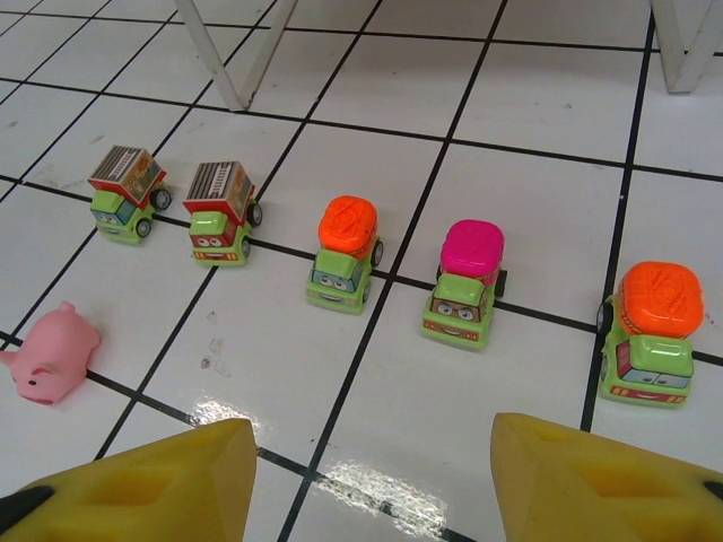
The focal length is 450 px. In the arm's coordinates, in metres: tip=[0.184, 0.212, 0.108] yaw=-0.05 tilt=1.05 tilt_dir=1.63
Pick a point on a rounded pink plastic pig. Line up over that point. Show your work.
Rounded pink plastic pig: at (51, 360)
Spot straight below the gripper: (419, 498)
Offset right in the image ≈ -0.172 m
Offset up in the image ≈ 0.063 m
Image right, in the arm's axes = (cos(yaw), sin(yaw)) = (cos(-0.05), sin(-0.05)) = (0.999, -0.050)
Image up, in the arm's axes = (-sin(yaw), cos(yaw)) = (0.050, 0.999)
Move = offset right · image right + offset up · image up = -0.172 · (0.999, -0.050) + 0.063 · (0.050, 0.999) = (-0.169, 0.072) m
Goal = tip + move = (0.184, 0.212) + (-0.169, 0.072) = (0.015, 0.284) m
Distance to move = √((-0.169)² + 0.072²) = 0.184 m
Lined up already (within 0.02 m)? 0.184 ≥ 0.02, so no
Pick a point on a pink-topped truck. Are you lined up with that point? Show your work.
Pink-topped truck: at (470, 273)
Spot straight below the gripper: (419, 498)
Offset right in the image ≈ 0.031 m
Offset up in the image ≈ 0.082 m
Image right, in the arm's axes = (cos(yaw), sin(yaw)) = (cos(-0.05), sin(-0.05)) = (0.999, -0.050)
Image up, in the arm's axes = (-sin(yaw), cos(yaw)) = (0.050, 0.999)
Move = offset right · image right + offset up · image up = 0.031 · (0.999, -0.050) + 0.082 · (0.050, 0.999) = (0.035, 0.080) m
Goal = tip + move = (0.184, 0.212) + (0.035, 0.080) = (0.219, 0.292) m
Distance to move = √(0.035² + 0.080²) = 0.087 m
Lined up (within 0.02 m)? 0.087 ≥ 0.02, so no
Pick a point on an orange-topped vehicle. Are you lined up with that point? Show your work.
Orange-topped vehicle: at (353, 247)
Spot straight below the gripper: (419, 498)
Offset right in the image ≈ -0.019 m
Offset up in the image ≈ 0.101 m
Image right, in the arm's axes = (cos(yaw), sin(yaw)) = (cos(-0.05), sin(-0.05)) = (0.999, -0.050)
Image up, in the arm's axes = (-sin(yaw), cos(yaw)) = (0.050, 0.999)
Move = offset right · image right + offset up · image up = -0.019 · (0.999, -0.050) + 0.101 · (0.050, 0.999) = (-0.014, 0.102) m
Goal = tip + move = (0.184, 0.212) + (-0.014, 0.102) = (0.170, 0.314) m
Distance to move = √((-0.014)² + 0.102²) = 0.103 m
Lined up (within 0.02 m)? 0.103 ≥ 0.02, so no
